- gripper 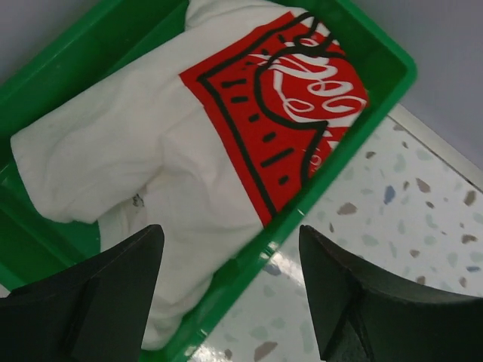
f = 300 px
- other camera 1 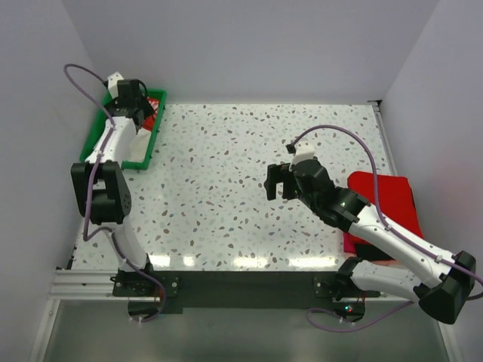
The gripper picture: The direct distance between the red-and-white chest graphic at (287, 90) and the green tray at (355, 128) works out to 2.8 in.
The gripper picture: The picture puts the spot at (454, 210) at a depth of 13.1 in.
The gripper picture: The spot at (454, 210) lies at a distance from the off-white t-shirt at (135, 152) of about 13.7 in.
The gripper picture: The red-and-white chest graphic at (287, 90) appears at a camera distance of 10.6 in.
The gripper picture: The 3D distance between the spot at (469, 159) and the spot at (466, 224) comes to 3.0 in.
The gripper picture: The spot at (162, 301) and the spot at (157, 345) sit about 1.4 in from each other.
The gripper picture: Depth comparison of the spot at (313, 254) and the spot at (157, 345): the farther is the spot at (157, 345).
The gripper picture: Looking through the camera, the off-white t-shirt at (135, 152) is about 9.8 in away.
